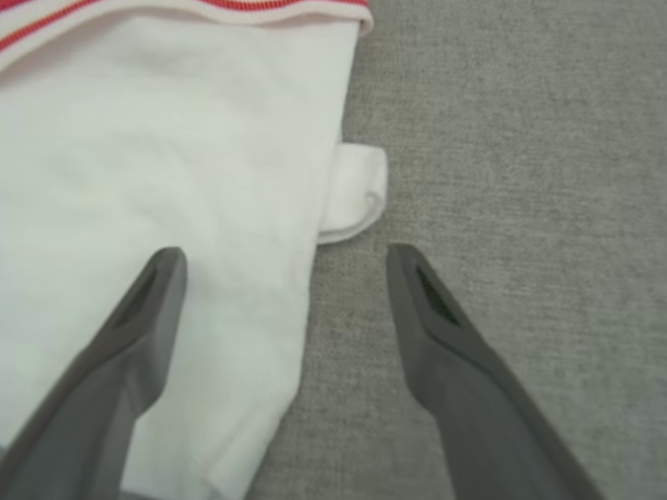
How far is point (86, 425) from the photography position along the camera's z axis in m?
0.065

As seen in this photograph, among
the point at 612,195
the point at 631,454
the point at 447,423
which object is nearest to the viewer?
the point at 447,423

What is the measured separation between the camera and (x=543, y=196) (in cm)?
13.2

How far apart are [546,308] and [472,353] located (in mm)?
46

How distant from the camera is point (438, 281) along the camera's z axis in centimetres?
9.4

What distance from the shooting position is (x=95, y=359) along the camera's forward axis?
0.075 m

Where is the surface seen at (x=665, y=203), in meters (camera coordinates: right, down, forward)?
(0.082, -0.012, 0.135)

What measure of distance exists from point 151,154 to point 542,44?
0.406 feet

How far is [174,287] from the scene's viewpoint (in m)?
0.094

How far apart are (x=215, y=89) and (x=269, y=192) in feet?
0.102

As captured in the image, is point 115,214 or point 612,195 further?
point 612,195

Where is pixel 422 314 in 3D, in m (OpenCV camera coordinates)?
(0.014, 0.011, 0.087)

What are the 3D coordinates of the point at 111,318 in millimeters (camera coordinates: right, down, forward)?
(-39, 12, 84)

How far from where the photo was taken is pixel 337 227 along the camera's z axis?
0.116 metres

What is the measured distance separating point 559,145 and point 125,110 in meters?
0.113

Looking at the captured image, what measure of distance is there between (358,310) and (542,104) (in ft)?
0.273

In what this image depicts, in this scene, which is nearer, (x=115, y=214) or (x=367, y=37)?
(x=115, y=214)

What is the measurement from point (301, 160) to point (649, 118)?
10.2cm

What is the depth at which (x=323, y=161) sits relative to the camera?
117 mm

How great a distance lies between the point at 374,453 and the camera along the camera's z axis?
3.96 inches

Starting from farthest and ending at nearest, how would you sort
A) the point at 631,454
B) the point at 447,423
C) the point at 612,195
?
the point at 612,195 > the point at 631,454 > the point at 447,423

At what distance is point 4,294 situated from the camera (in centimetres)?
10.0

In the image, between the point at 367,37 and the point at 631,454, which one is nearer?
the point at 631,454
